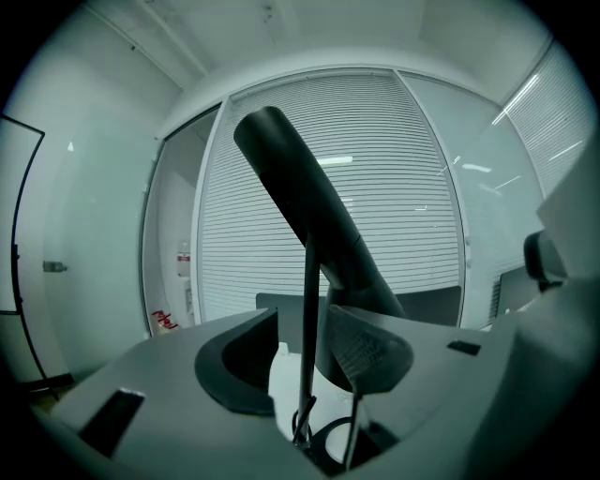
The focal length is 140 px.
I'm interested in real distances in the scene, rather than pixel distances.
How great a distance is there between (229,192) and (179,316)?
1.588m

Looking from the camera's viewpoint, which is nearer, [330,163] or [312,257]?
[312,257]

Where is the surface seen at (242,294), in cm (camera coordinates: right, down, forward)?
(-25.4, 23.9, 56.3)

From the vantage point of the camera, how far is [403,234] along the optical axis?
0.461 metres

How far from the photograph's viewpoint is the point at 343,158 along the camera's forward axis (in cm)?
53.0

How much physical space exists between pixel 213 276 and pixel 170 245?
1229 millimetres

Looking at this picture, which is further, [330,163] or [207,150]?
[207,150]

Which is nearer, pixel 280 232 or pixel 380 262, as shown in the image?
pixel 380 262

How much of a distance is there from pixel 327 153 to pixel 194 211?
2.347 ft

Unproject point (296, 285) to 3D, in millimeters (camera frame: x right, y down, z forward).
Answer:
(-16, 176, 525)

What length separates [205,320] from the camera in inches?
23.23

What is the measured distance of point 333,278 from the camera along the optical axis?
0.114 metres

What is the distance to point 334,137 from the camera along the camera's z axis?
0.546 meters

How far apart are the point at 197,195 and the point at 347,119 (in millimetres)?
856

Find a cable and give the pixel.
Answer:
(330, 433)

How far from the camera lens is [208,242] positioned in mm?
622

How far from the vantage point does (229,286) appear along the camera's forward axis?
58.0 cm

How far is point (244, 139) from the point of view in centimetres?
9.0
